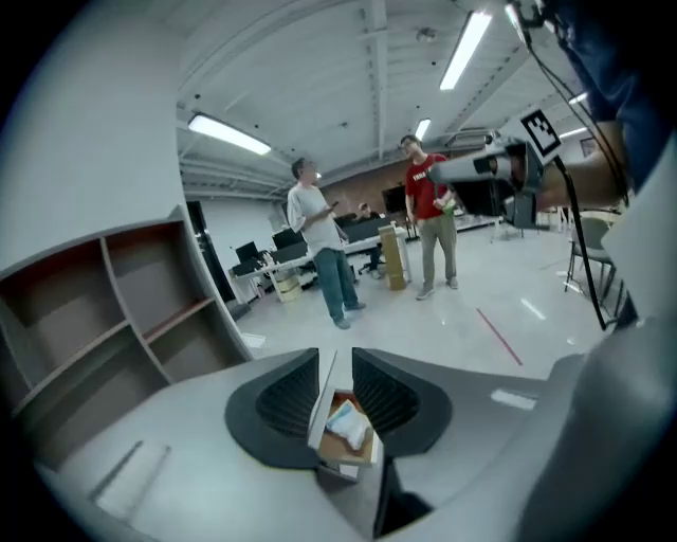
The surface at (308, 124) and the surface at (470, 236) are 4.4 m apart.
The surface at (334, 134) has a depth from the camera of 2.6 m.
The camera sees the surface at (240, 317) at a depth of 3.1 m.
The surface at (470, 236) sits 3.4 m from the camera.
